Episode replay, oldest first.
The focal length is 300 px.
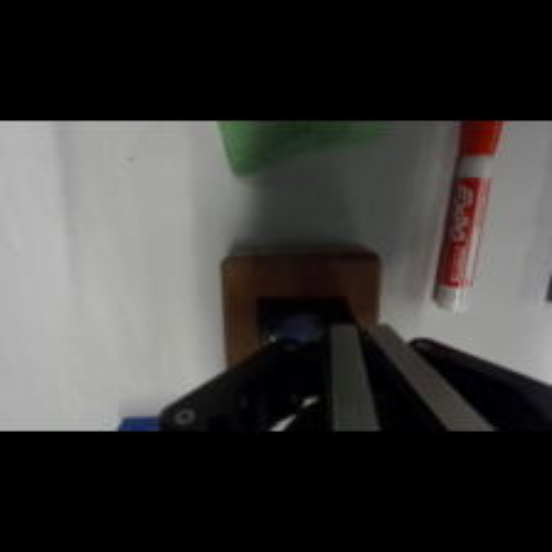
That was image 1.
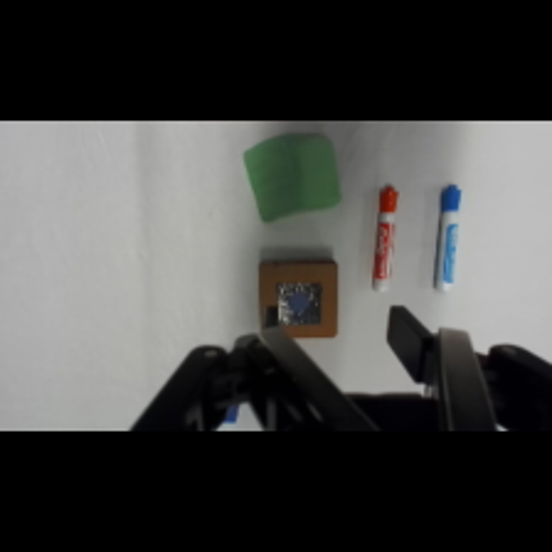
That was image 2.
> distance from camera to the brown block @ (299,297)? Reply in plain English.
About 0.349 metres from the camera.
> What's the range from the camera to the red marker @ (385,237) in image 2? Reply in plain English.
The camera is 0.364 metres from the red marker @ (385,237) in image 2.
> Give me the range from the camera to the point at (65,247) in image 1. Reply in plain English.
Roughly 0.199 metres.
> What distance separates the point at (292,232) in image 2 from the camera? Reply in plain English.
Maybe 0.372 metres.
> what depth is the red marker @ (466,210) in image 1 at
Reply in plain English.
Roughly 0.187 metres.
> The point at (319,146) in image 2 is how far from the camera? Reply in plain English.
I'd say 0.322 metres.
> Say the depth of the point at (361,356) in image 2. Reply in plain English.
The camera is 0.400 metres from the point at (361,356) in image 2.
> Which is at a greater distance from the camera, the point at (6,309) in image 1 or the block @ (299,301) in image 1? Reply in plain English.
Probably the point at (6,309) in image 1.
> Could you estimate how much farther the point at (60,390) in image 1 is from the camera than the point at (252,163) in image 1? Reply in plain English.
About 0.045 metres.
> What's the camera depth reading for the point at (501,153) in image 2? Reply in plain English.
Its depth is about 0.361 metres.
